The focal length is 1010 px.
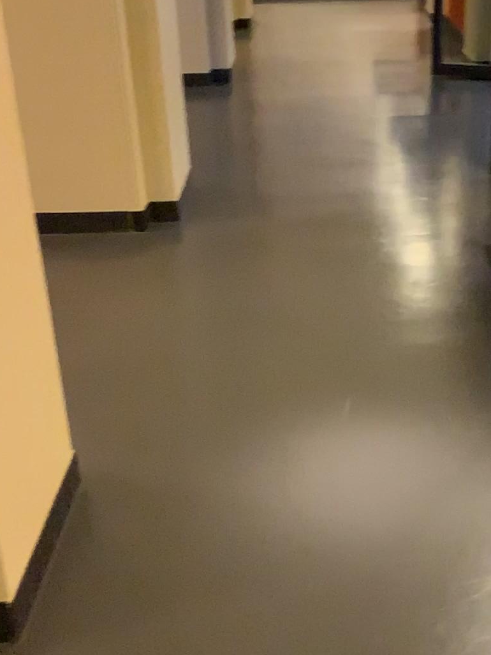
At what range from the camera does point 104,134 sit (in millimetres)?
4263

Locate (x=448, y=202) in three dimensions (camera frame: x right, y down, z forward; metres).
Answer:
(0.91, -0.57, 4.50)

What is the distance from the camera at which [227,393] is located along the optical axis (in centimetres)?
296

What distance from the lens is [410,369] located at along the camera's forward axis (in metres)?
3.03

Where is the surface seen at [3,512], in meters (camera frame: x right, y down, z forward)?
(-0.47, 0.36, 2.03)

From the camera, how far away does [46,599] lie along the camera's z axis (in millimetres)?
2156

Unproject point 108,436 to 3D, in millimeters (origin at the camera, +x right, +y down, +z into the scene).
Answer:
(-369, 295, 2776)

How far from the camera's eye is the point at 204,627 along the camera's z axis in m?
2.04

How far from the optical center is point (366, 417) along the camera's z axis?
2775 mm

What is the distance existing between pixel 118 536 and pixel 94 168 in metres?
2.31

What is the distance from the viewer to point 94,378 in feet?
10.2

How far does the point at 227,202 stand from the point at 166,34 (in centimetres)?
79

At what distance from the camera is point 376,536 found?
2278mm

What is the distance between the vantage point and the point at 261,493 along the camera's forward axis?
2474 mm
